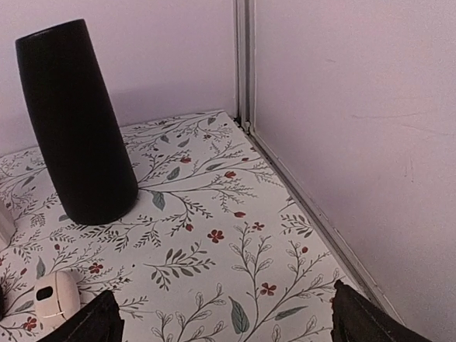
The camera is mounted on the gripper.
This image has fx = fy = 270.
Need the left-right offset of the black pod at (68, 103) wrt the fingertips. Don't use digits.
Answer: Left: one hundred thirty-seven millimetres
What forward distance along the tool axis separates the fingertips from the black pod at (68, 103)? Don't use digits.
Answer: One hundred forty-seven millimetres
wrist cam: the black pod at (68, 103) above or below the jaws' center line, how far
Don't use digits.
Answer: Up: fifty-four millimetres
